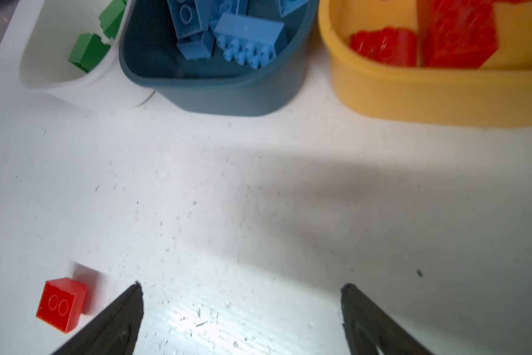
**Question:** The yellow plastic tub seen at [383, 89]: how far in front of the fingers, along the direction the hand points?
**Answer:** Roughly 2.4 inches.

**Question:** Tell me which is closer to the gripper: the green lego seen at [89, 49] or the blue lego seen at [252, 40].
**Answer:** The blue lego.

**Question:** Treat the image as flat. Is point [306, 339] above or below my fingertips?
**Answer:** Below.

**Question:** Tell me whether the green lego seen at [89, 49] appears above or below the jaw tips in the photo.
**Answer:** Above.

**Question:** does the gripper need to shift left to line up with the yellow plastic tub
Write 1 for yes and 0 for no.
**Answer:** 0

